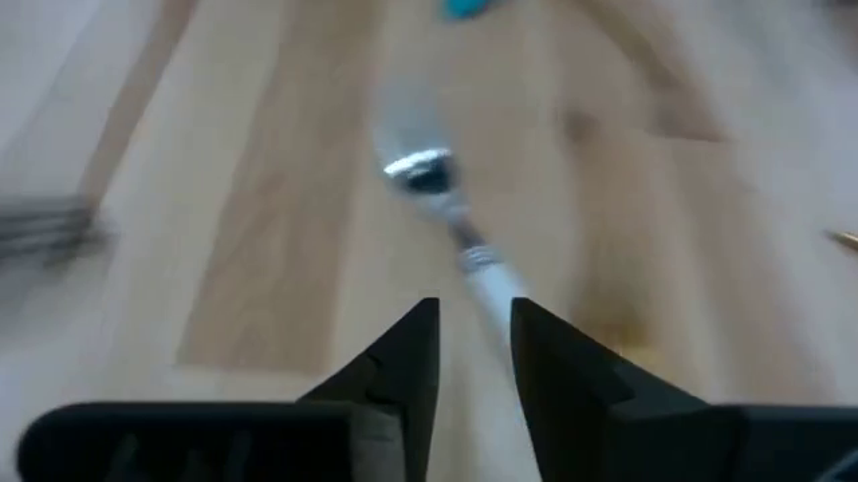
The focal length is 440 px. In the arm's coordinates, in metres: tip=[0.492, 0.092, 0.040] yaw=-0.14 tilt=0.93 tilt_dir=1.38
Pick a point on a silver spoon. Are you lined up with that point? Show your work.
Silver spoon: at (416, 153)
Spot straight below the gripper: (458, 364)
Offset right in the picture ≈ -0.017 m
Offset up in the picture ≈ 0.089 m
Picture right, in the arm's axes = (cos(yaw), sin(yaw)) = (cos(-0.14), sin(-0.14)) = (0.990, -0.140)
Picture up, in the arm's axes = (-sin(yaw), cos(yaw)) = (0.140, 0.990)
Move = offset right · picture right + offset up · picture up = -0.017 · (0.990, -0.140) + 0.089 · (0.140, 0.990) = (-0.004, 0.090) m
Target = tip + move = (0.492, 0.092) + (-0.004, 0.090) = (0.488, 0.182) m
Length of the move = √((-0.004)² + 0.090²) = 0.090 m
Lined up (within 0.02 m)? 0.090 ≥ 0.02, so no
